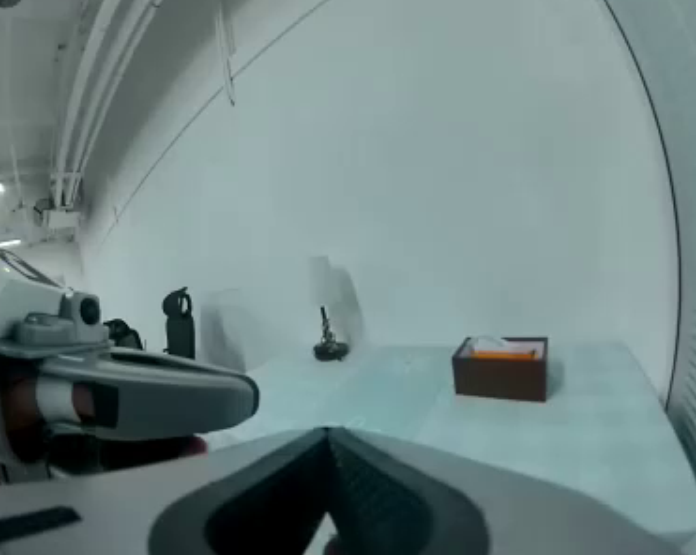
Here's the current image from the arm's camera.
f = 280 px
camera range to the surface at (453, 164) - 2.6 feet
the surface at (141, 139) observed depth - 5.7 feet
true distance the surface at (141, 139) to the surface at (151, 55) - 2.2 feet
